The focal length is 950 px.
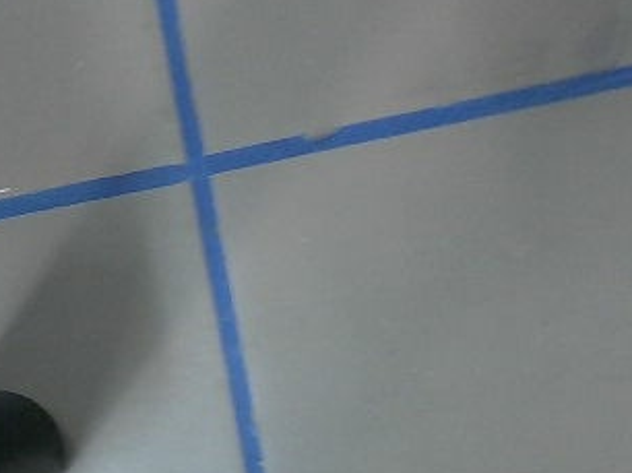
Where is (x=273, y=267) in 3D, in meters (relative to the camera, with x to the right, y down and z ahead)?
(-0.021, 0.015, 0.468)

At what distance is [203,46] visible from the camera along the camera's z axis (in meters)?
0.46

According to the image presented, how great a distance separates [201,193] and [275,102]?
57 millimetres

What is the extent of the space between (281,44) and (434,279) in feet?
0.45

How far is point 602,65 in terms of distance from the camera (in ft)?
1.53

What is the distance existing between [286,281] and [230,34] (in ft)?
0.41

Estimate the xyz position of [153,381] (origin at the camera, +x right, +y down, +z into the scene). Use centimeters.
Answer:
(-8.0, 7.2, 46.9)

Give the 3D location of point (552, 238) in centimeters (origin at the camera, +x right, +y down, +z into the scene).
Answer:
(11.5, 0.1, 47.0)

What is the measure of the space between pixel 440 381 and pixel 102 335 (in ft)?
0.55

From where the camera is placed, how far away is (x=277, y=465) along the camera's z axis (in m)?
0.47

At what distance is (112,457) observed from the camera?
470 millimetres

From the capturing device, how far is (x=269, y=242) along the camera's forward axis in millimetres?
468

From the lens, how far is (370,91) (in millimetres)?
466

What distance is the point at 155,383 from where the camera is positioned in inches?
18.47

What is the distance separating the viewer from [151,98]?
1.524 feet

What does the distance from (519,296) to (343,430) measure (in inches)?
4.27

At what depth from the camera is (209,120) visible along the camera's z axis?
465 mm

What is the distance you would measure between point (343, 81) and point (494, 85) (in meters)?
0.07
